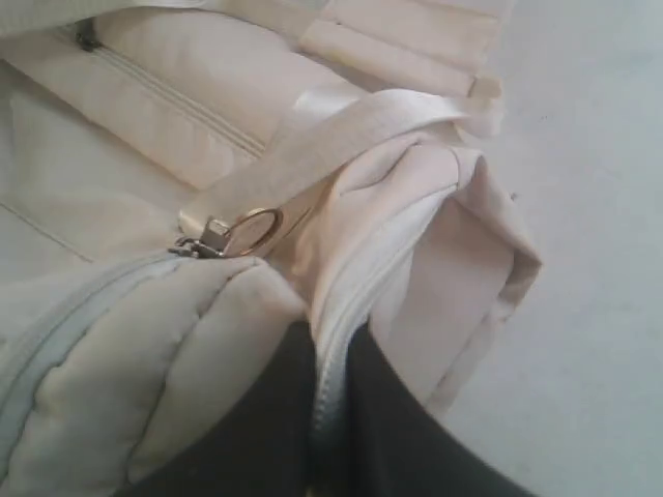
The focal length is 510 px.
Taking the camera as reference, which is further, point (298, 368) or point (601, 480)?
point (601, 480)

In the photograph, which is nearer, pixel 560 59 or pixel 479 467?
pixel 479 467

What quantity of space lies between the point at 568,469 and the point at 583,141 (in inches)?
6.97

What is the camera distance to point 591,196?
288 mm

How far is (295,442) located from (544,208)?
0.26m

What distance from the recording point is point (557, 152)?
0.976ft

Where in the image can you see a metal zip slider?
[213, 240]

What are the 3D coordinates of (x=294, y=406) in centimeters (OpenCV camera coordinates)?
(-0.6, 2.9, 8.1)

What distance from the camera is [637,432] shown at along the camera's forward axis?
0.26m

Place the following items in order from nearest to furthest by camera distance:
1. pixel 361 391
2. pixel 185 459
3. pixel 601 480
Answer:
pixel 185 459 < pixel 361 391 < pixel 601 480

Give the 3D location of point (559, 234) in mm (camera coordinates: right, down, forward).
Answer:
(128, 5, 287)

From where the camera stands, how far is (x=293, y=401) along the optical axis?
82mm

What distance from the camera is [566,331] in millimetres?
276

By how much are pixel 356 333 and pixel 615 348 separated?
21.8 centimetres

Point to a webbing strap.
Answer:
(352, 129)

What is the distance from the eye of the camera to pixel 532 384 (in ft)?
0.90

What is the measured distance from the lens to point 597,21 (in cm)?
31.0

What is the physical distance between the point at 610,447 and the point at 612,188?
0.445 feet

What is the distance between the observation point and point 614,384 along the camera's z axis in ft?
0.87
